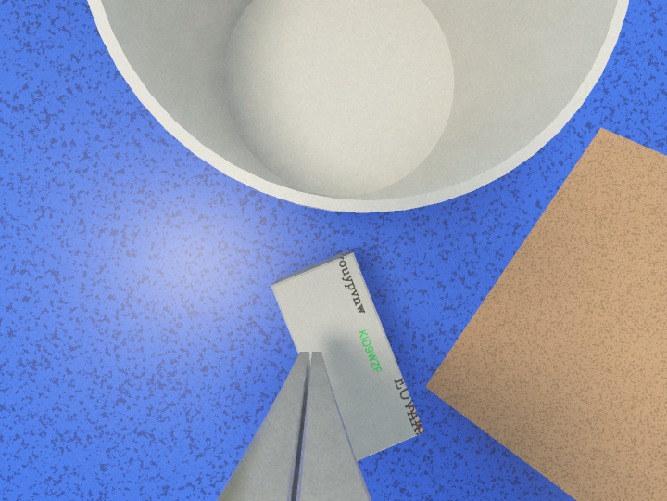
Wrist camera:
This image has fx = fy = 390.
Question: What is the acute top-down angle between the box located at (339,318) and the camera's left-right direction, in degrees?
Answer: 68°

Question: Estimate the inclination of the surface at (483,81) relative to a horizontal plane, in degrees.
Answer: 81°

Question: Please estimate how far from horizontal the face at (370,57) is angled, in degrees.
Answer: 0°

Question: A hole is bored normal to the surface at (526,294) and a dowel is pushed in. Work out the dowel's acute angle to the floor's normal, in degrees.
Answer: 22°

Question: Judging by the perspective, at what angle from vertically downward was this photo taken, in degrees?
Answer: 3°

